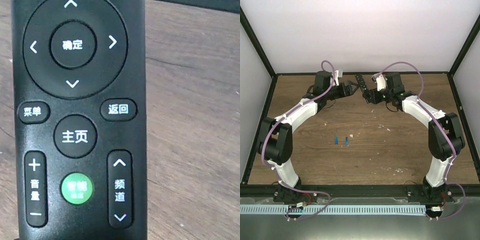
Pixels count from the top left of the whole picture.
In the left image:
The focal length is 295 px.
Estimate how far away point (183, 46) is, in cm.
34.1
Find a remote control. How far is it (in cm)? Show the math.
Location: (75, 127)
Opposite edges: (17, 157), (146, 155)
Size in pixels = sqrt((146 - 17)**2 + (157 - 155)**2) = 129 px
Actual size ~ 3.7 cm
Distance = focal length * actual size / size in pixels = 295 * 3.7 / 129 = 8.5 cm
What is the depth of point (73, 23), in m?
0.08
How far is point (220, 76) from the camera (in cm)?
30.5
